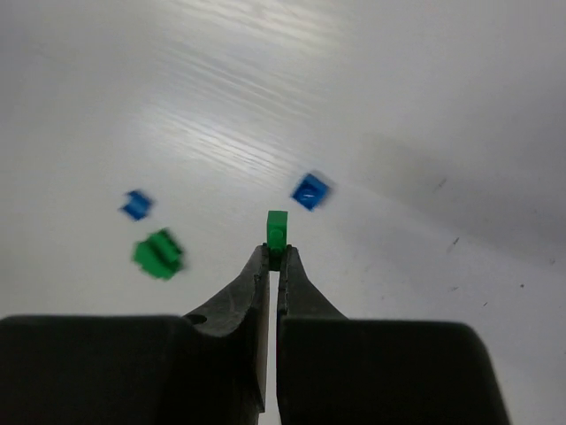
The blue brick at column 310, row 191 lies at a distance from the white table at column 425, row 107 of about 7.6 cm.
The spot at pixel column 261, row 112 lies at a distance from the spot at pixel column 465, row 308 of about 16.9 cm.
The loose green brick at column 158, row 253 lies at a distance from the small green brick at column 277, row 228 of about 15.0 cm.
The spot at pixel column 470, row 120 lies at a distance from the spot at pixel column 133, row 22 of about 19.6 cm.
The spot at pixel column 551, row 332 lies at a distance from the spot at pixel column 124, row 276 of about 30.0 cm.
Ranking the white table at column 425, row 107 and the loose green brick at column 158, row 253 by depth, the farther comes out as the loose green brick.
